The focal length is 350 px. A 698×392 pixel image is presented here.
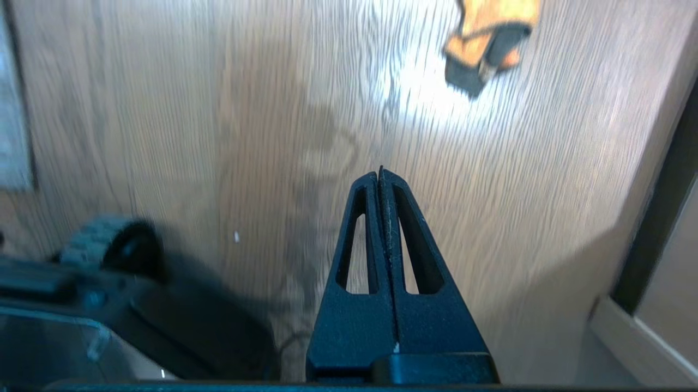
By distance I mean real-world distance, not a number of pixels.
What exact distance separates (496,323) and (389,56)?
0.46 metres

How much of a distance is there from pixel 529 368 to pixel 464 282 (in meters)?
0.22

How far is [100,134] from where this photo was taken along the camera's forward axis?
502 mm

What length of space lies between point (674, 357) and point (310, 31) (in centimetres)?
61.6

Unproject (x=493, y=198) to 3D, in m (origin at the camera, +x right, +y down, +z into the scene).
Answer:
(0.215, 0.007, 0.512)

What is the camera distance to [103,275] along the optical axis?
14.78 inches

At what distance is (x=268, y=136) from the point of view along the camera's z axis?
494 mm

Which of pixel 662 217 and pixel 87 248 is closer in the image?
pixel 87 248

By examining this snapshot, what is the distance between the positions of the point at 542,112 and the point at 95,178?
0.66 metres

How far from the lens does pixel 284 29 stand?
1.484 feet

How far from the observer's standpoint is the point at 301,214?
52.8cm

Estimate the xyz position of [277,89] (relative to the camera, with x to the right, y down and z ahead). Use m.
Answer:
(-0.095, -0.143, 0.475)

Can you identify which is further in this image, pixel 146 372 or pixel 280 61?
pixel 280 61

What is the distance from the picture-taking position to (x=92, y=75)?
0.48 meters

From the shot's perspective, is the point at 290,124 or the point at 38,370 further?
the point at 290,124

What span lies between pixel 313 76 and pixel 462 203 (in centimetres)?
28.0

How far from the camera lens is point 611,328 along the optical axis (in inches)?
20.50

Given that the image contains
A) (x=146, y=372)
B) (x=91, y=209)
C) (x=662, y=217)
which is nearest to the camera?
(x=146, y=372)

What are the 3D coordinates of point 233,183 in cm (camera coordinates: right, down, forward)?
(-16.8, -1.6, 51.7)

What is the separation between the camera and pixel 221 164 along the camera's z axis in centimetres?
50.9

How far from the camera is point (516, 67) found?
0.46 m

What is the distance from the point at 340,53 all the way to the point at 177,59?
21.9 centimetres

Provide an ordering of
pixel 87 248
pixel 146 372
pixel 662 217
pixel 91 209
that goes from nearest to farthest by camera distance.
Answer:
1. pixel 146 372
2. pixel 87 248
3. pixel 662 217
4. pixel 91 209
